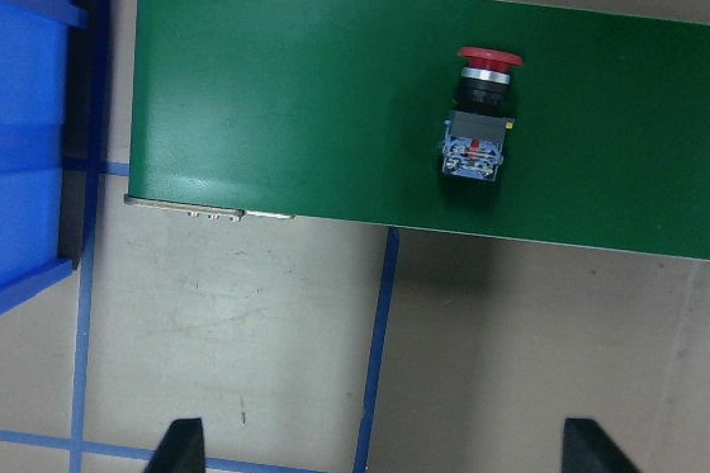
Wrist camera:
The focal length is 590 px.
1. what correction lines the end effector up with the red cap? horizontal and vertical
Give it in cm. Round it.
Right: 8 cm, up: 13 cm
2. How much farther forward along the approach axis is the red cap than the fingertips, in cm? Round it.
23 cm
